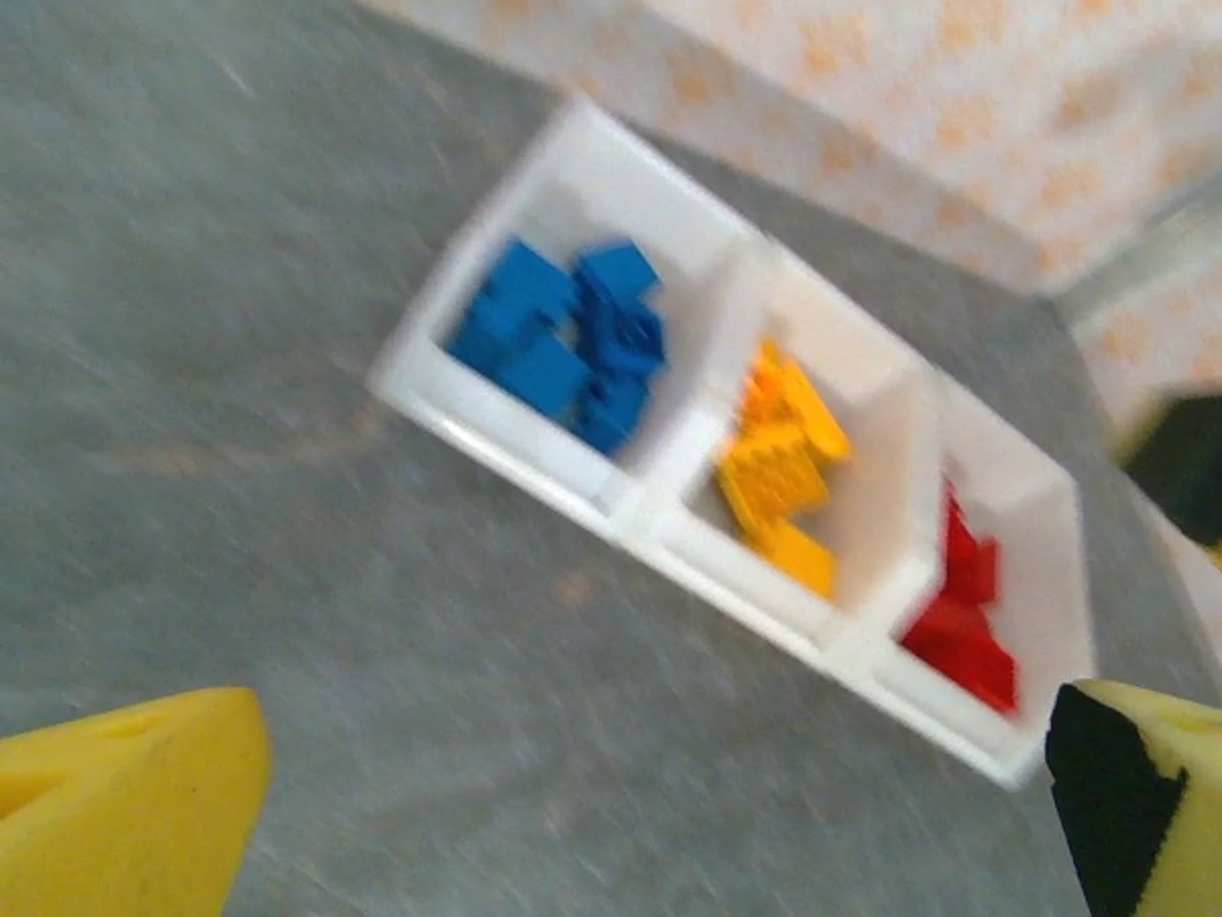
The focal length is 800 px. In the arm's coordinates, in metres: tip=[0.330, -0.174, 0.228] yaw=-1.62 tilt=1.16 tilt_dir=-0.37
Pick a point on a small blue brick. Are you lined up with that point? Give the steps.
Small blue brick: pixel (618, 274)
Where the gripper would land if it went straight down: (257, 880)
Offset right in the image: about 0.099 m
Offset up in the image: about 0.276 m
Image right, in the arm's axes = (cos(yaw), sin(yaw)) = (cos(-1.62), sin(-1.62)) = (-0.049, -0.999)
Image up, in the arm's axes = (-sin(yaw), cos(yaw)) = (0.999, -0.049)
Move = offset right * image right + offset up * image up = 0.099 * (-0.049, -0.999) + 0.276 * (0.999, -0.049) = (0.271, -0.112) m
New position = tip + move = (0.330, -0.174) + (0.271, -0.112) = (0.601, -0.286) m
Distance to move = sqrt(0.271^2 + (-0.112)^2) = 0.293 m
Lined up (within 0.02 m)? 0.293 >= 0.02, so no
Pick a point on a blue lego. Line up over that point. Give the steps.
Blue lego: pixel (544, 375)
Where the gripper would land if it went straight down: (257, 880)
Offset right in the image: about 0.063 m
Offset up in the image: about 0.196 m
Image right, in the arm's axes = (cos(yaw), sin(yaw)) = (cos(-1.62), sin(-1.62)) = (-0.049, -0.999)
Image up, in the arm's axes = (-sin(yaw), cos(yaw)) = (0.999, -0.049)
Move = offset right * image right + offset up * image up = 0.063 * (-0.049, -0.999) + 0.196 * (0.999, -0.049) = (0.193, -0.073) m
New position = tip + move = (0.330, -0.174) + (0.193, -0.073) = (0.523, -0.247) m
Distance to move = sqrt(0.193^2 + (-0.073)^2) = 0.206 m
Lined up before moving (within 0.02 m)? 0.206 >= 0.02, so no
